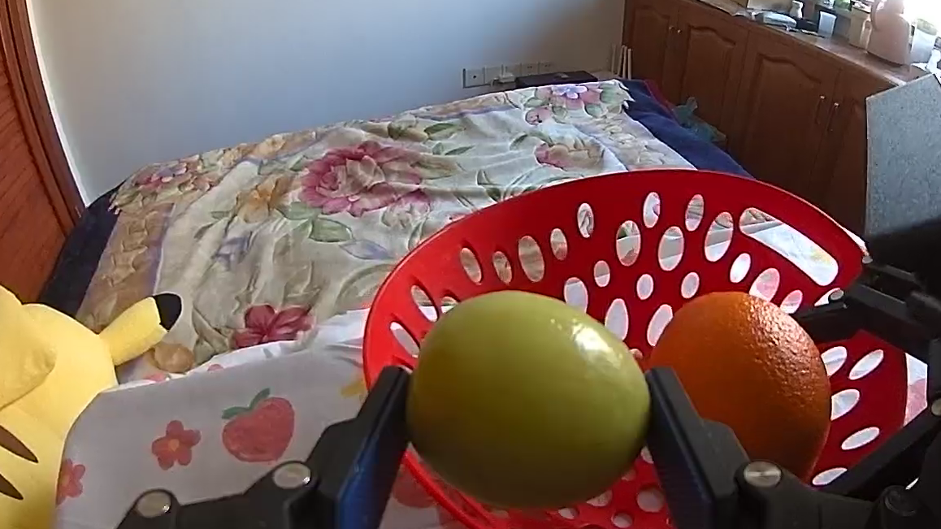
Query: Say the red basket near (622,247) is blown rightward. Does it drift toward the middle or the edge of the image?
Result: the edge
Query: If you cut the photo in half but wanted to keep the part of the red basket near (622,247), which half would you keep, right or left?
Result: right
